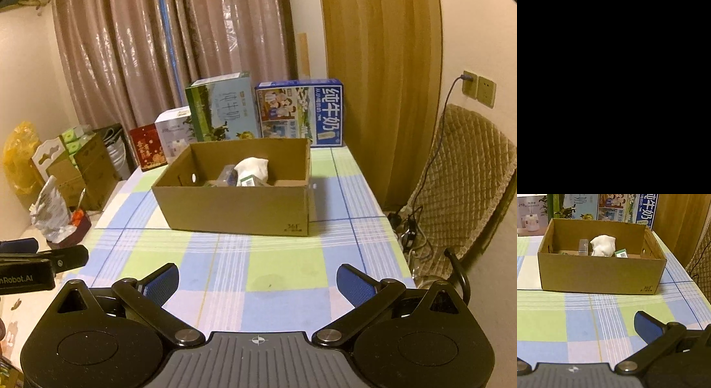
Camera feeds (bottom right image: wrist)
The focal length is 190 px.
<question>What's the straight distance from the cardboard box at <599, 275> over to point <531, 197>, in inches? Tell me briefly.</question>
<answer>Roughly 17in in a straight line.</answer>
<question>Is the cardboard box at <599, 275> at less than 10in from the camera?</question>
<answer>No</answer>
<question>How far is point <669, 213> located from point <656, 203>, in inches? Tell me briefly.</question>
<answer>Around 9in, point to point.</answer>
<question>Compare the depth of point <669, 213> and point <656, 203>. Which is farther? Tell me briefly.</question>
<answer>Point <669, 213> is further away.</answer>
<question>Quick check: how far is point <527, 239> from point <558, 229>, in inches? Tell me briefly.</question>
<answer>It's about 7in.</answer>
